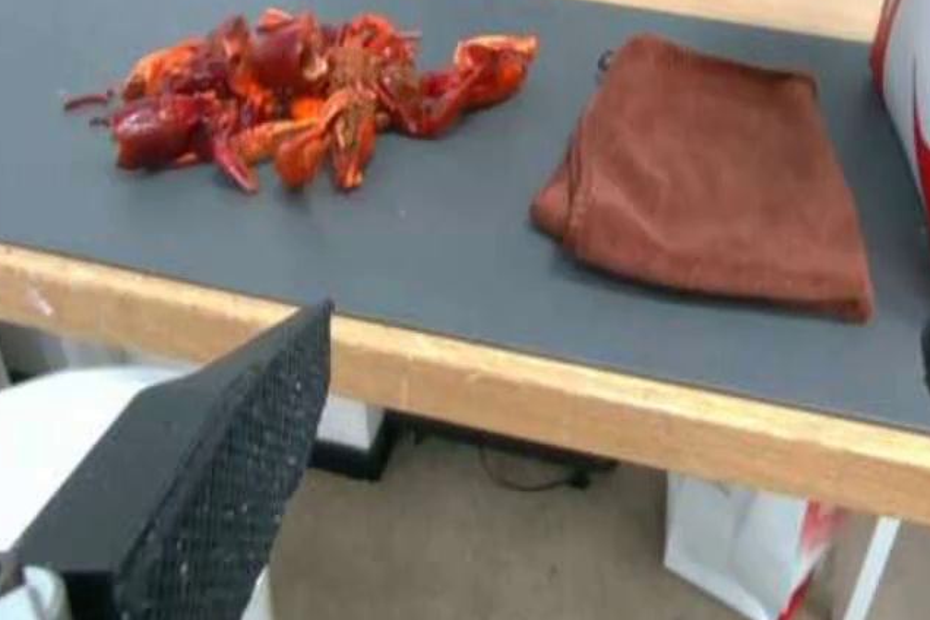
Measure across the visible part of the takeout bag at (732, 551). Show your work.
True size: about 22.2 cm
Edge pixels: (666, 535), (813, 572)
Size in pixels = sqrt((813 - 666)^2 + (572 - 535)^2) = 152 px
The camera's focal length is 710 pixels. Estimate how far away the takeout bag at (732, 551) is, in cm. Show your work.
Depth = focal length * true size / size in pixels = 710 * 22.2 / 152 = 103.7 cm
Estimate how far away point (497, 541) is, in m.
1.163
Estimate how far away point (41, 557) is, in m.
0.069
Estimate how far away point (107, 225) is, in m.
0.306
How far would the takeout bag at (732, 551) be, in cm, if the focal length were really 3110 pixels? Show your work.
Depth = focal length * true size / size in pixels = 3110 * 22.2 / 152 = 454.2 cm
